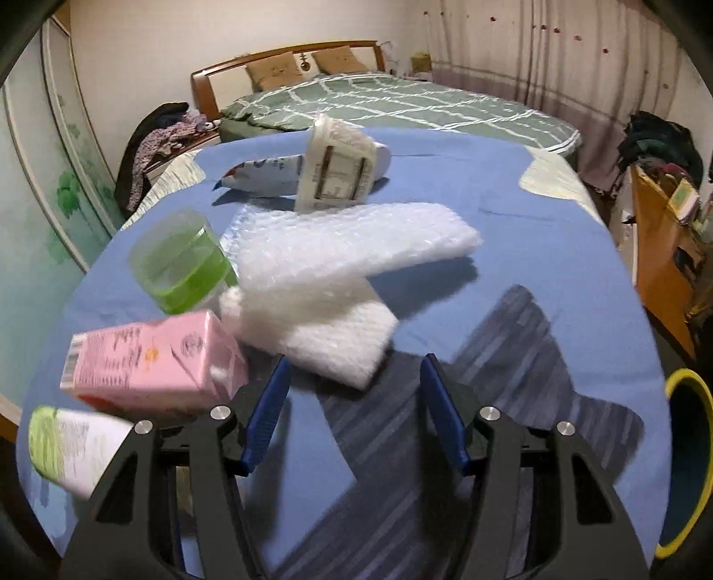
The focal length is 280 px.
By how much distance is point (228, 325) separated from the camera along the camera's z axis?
0.408 feet

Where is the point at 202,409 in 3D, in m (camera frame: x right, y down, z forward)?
(-0.063, 0.049, 0.094)

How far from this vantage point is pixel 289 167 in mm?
220

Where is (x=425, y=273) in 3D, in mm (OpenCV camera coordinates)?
(46, -12, 172)

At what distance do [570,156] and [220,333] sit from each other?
162.4 centimetres

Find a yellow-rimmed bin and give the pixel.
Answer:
[689,460]

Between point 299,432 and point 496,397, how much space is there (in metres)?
0.10

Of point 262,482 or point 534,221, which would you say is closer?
point 262,482

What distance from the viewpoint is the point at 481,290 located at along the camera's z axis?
160 mm

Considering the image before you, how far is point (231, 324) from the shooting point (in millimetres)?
124

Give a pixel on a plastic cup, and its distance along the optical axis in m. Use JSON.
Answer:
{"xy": [339, 172], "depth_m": 0.175}

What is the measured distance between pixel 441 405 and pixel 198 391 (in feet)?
0.30

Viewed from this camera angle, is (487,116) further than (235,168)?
Yes

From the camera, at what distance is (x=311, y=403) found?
0.414ft

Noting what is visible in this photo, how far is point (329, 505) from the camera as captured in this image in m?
0.09

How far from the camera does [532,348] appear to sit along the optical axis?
0.429ft

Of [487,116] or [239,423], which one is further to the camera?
[487,116]

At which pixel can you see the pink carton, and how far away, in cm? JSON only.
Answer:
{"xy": [152, 357], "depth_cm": 9.3}

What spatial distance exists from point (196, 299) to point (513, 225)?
0.767 ft

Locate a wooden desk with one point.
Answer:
(664, 237)

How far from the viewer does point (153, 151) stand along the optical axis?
4.119 feet
